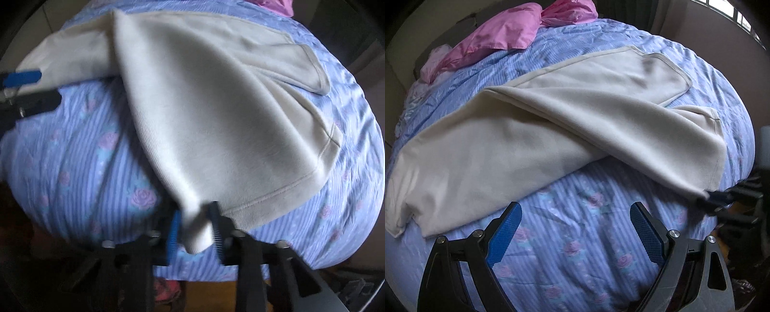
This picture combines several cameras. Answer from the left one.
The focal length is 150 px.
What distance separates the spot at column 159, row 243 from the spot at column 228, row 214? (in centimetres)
5.8 centimetres.
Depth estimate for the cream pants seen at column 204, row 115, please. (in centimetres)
11.5 centimetres.
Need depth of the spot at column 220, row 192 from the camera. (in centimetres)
11.1 centimetres.
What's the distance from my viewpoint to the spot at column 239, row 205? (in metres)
0.108 metres.
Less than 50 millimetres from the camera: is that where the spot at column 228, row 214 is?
No.
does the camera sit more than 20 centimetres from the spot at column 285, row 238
No.
